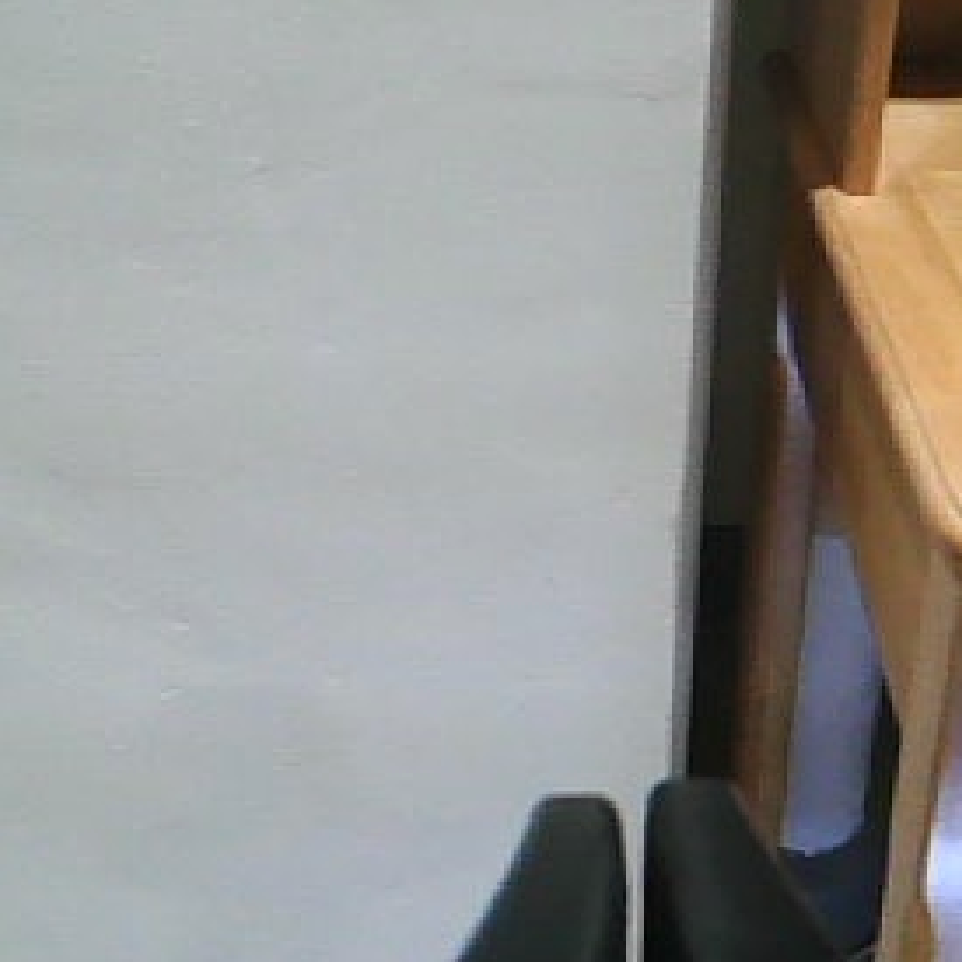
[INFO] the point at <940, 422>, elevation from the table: 0.0 centimetres
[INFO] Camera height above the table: 29.1 centimetres
